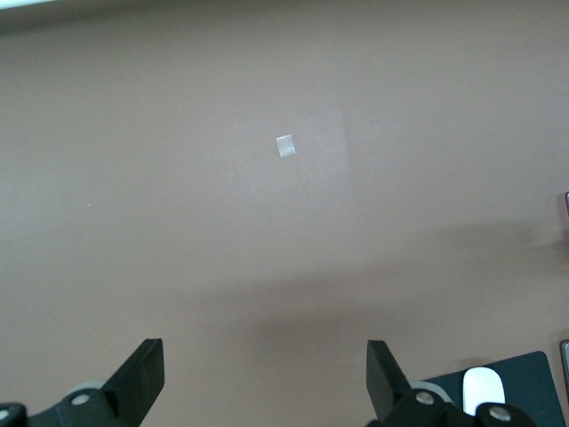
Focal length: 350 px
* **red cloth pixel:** no red cloth in this image
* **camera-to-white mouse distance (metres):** 0.51
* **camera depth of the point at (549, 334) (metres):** 0.52
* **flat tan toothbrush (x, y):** flat tan toothbrush not visible
